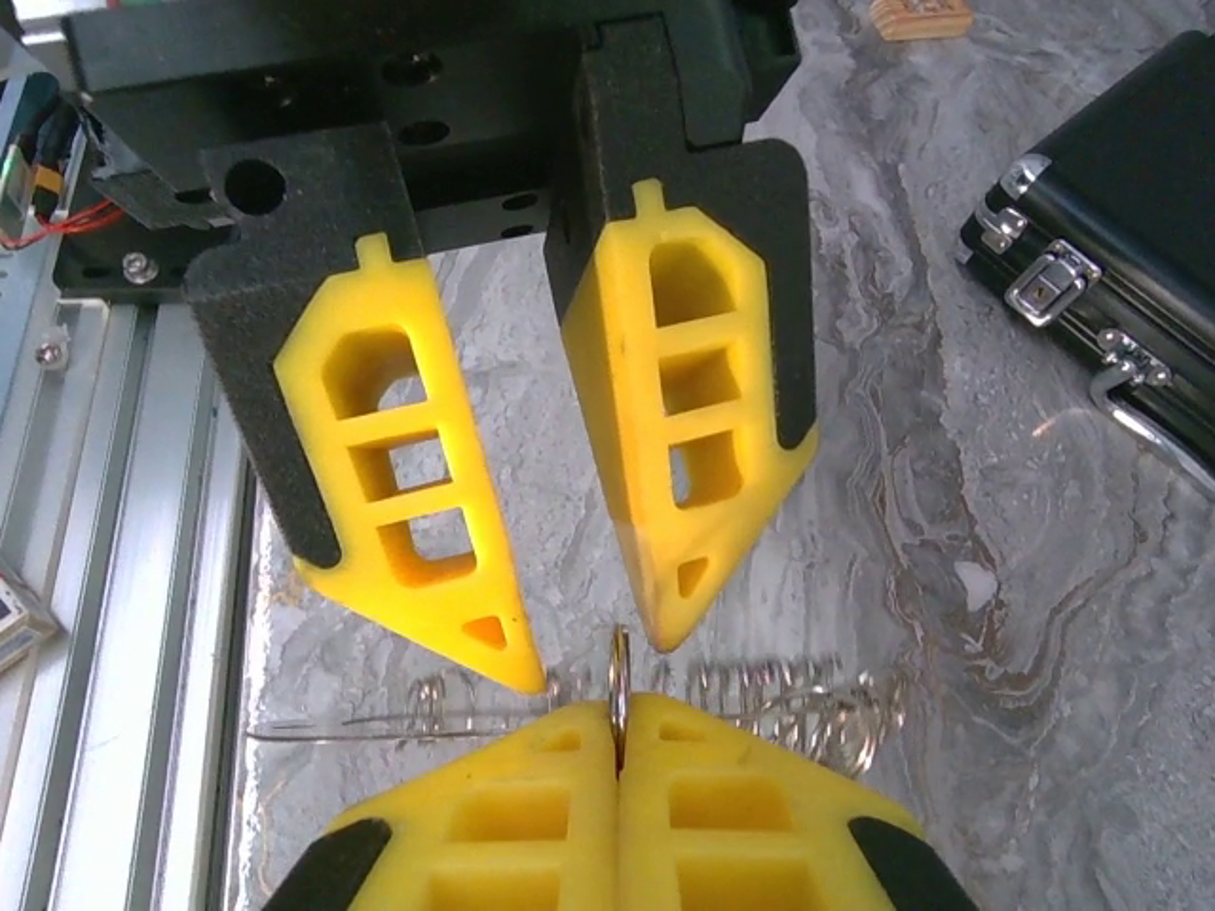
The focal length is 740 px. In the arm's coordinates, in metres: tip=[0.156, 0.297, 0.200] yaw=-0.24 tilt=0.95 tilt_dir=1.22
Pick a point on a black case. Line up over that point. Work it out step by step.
Black case: pixel (1090, 238)
Going straight down, the gripper lands at: (533, 815)
Error right in the image ≈ 0.235 m
Error up in the image ≈ 0.226 m
Image right, in the arm's axes = (cos(yaw), sin(yaw)) = (cos(-0.24), sin(-0.24)) = (0.971, -0.238)
Image up, in the arm's axes = (-sin(yaw), cos(yaw)) = (0.238, 0.971)
Move = error right × image right + error up × image up = 0.235 × (0.971, -0.238) + 0.226 × (0.238, 0.971) = (0.282, 0.164) m
Goal = tip + move = (0.156, 0.297) + (0.282, 0.164) = (0.438, 0.461) m
Distance to move = √(0.282² + 0.164²) = 0.326 m
Lined up to begin with (within 0.02 m)? 0.326 ≥ 0.02, so no
